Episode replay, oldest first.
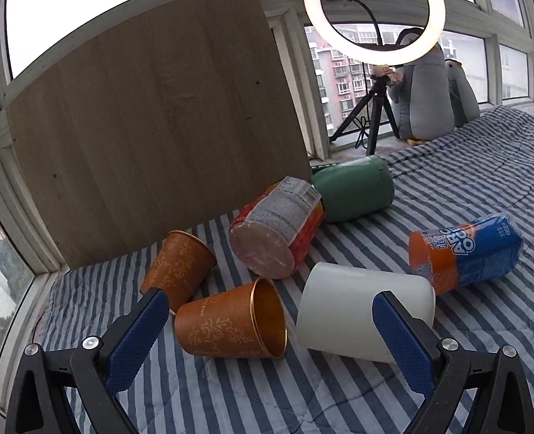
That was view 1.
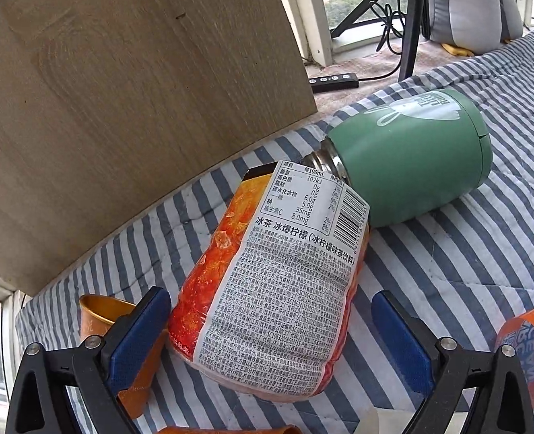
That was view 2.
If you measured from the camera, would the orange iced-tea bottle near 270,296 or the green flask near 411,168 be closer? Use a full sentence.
Of the green flask near 411,168 and the orange iced-tea bottle near 270,296, the one nearer the lens is the orange iced-tea bottle.
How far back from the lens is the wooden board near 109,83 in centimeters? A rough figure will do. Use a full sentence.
The z-distance from the camera to the wooden board near 109,83 is 15 cm.
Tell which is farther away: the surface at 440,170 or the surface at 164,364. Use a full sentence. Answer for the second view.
As for the surface at 440,170 and the surface at 164,364, the farther away is the surface at 164,364.
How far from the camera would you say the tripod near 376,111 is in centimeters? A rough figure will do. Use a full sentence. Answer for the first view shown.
Seen from the camera, the tripod near 376,111 lies at a depth of 43 cm.
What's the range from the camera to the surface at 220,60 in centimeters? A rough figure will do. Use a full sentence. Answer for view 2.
The range from the camera to the surface at 220,60 is 17 cm.
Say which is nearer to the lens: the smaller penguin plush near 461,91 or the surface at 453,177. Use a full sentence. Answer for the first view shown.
In the comparison between the smaller penguin plush near 461,91 and the surface at 453,177, the closer to the camera is the surface at 453,177.
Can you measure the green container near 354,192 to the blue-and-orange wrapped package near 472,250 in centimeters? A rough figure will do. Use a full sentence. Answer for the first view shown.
A straight line from the green container near 354,192 to the blue-and-orange wrapped package near 472,250 would be 17 cm long.
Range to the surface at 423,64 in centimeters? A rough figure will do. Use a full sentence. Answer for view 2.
Along the camera's viewing axis, the surface at 423,64 is 22 cm out.
